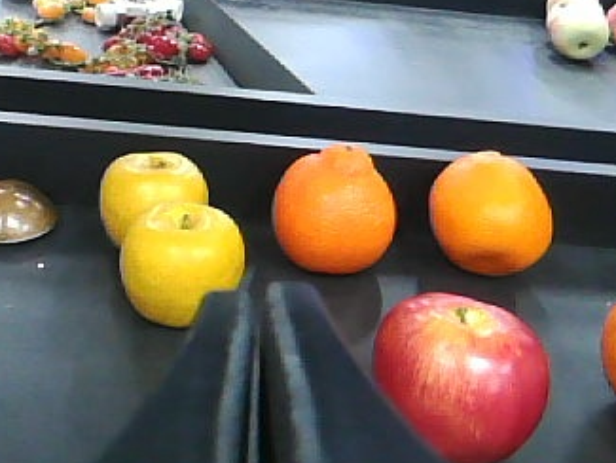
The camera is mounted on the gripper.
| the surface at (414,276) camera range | 75 cm |
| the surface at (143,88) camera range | 84 cm |
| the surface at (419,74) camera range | 122 cm |
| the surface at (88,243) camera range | 71 cm |
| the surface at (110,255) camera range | 70 cm |
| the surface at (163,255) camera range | 60 cm |
